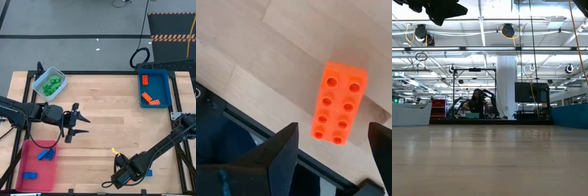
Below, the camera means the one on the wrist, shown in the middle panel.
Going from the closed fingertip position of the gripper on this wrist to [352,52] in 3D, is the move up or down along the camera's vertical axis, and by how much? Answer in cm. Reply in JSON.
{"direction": "up", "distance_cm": 5.5}

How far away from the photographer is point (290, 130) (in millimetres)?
91

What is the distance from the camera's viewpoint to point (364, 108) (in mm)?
152

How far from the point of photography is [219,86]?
0.636ft

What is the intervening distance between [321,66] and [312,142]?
8.7cm

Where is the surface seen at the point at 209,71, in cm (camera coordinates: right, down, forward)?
(-8.3, -2.7, 18.8)

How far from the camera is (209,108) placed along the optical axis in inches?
7.93

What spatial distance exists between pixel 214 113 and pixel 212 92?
2.4cm

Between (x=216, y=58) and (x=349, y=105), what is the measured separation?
0.132m

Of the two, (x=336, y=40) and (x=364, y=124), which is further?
(x=364, y=124)

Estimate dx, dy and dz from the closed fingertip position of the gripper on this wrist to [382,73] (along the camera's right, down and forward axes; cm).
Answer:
(4.6, -3.8, 2.6)

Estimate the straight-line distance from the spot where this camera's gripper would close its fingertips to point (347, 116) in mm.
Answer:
36

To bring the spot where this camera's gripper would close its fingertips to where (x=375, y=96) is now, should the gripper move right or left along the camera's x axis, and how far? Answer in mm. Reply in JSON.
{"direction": "right", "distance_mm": 46}

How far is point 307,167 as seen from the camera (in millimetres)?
206

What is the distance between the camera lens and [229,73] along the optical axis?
18.2 cm

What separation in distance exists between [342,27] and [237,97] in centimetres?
12.6

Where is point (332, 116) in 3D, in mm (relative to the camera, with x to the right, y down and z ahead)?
(32, 15, 142)

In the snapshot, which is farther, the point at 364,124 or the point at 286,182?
the point at 364,124

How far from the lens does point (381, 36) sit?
121 mm

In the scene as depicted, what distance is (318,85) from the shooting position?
157mm

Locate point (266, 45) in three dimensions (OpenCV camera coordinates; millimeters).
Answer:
(-23, -45, 155)

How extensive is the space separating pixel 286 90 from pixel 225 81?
0.216ft

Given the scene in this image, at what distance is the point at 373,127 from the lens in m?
0.092

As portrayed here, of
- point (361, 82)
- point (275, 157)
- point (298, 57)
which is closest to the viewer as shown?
point (275, 157)

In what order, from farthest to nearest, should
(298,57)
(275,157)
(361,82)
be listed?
1. (298,57)
2. (361,82)
3. (275,157)

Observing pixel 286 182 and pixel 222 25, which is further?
pixel 222 25

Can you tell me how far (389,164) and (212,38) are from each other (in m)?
0.172
